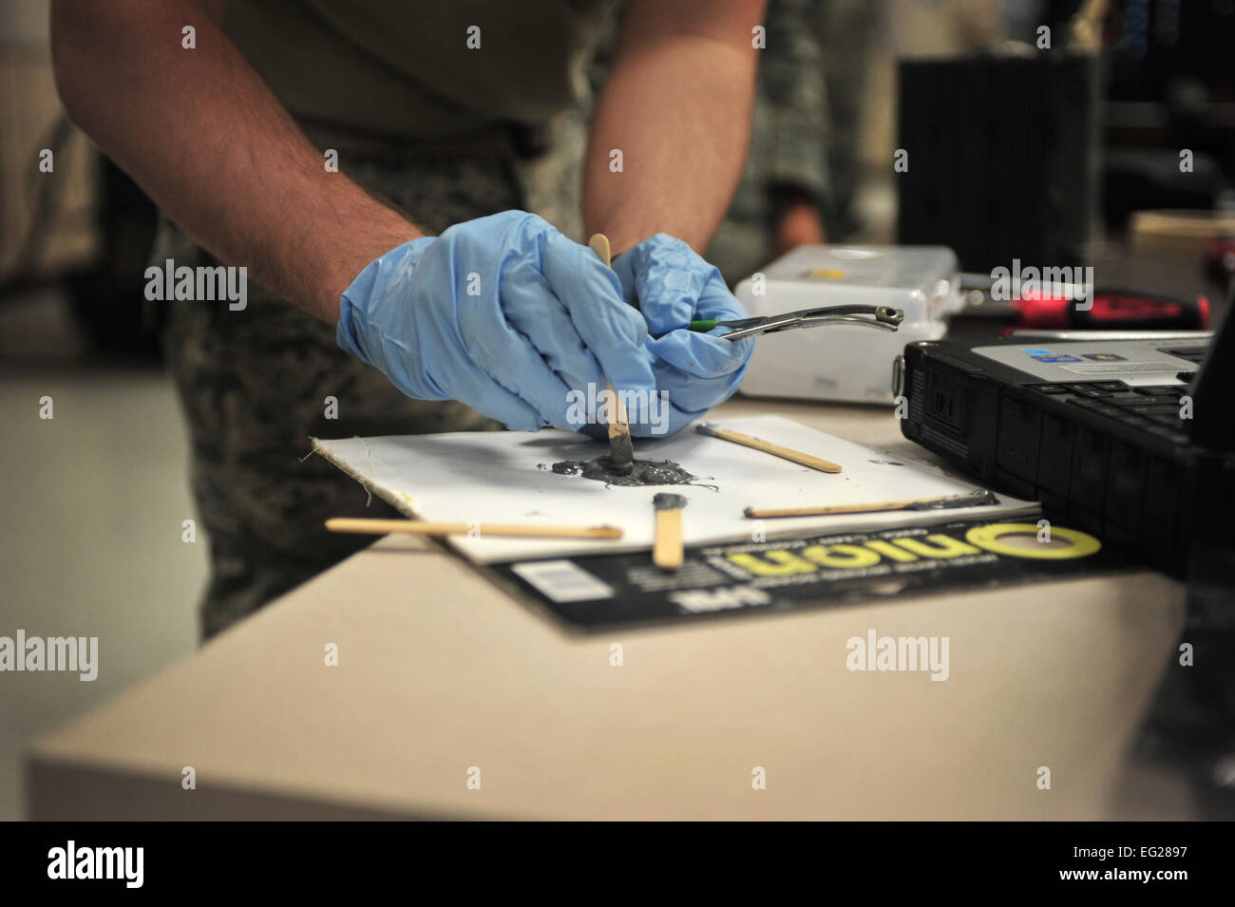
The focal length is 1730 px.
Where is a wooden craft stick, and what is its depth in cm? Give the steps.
Location: (465, 530)
Edge pixels: (326, 524), (620, 535)
Size in the image = √((620 - 326)² + (535 - 524)²) = 294 px
True size ≈ 11.8 cm
Distance = focal length · true size / size in the image = 1730 · 11.8 / 294 = 69.4 cm
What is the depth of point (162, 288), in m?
1.113
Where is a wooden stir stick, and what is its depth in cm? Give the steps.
Location: (616, 401)
Edge pixels: (598, 234), (622, 473)
Size in the image = √((622 - 598)² + (473 - 234)²) = 240 px
True size ≈ 10.9 cm
Distance = focal length · true size / size in the image = 1730 · 10.9 / 240 = 78.6 cm
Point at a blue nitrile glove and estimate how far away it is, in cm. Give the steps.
Location: (497, 322)
Edge pixels: (341, 300), (642, 342)
Size in the image = √((642 - 341)² + (342 - 300)²) = 304 px
True size ≈ 14.0 cm
Distance = focal length · true size / size in the image = 1730 · 14.0 / 304 = 79.7 cm
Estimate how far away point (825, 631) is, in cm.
63.6
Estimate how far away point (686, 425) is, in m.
0.863
